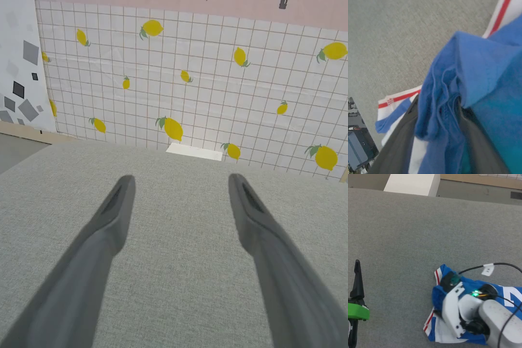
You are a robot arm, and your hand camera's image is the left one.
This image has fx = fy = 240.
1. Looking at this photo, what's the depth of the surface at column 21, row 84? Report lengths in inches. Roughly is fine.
About 41 inches
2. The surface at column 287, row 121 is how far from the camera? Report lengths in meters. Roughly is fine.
About 0.84 meters
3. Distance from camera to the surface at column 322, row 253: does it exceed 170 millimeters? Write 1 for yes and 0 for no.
1
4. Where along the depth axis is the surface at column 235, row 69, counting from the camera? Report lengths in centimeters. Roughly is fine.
About 80 centimeters
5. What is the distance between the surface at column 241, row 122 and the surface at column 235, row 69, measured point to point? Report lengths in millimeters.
About 191 millimeters
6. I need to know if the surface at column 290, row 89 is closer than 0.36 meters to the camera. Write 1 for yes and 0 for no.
0
